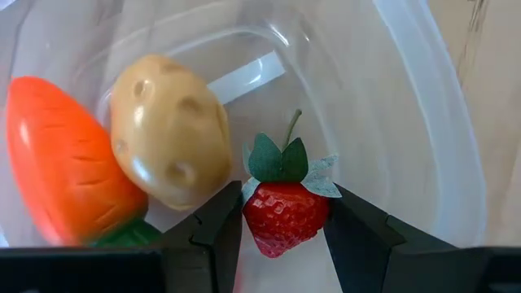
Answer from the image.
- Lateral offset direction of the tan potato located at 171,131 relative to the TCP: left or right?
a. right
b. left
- b
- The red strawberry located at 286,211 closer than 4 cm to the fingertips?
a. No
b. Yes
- b
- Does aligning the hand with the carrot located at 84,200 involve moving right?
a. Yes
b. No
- b
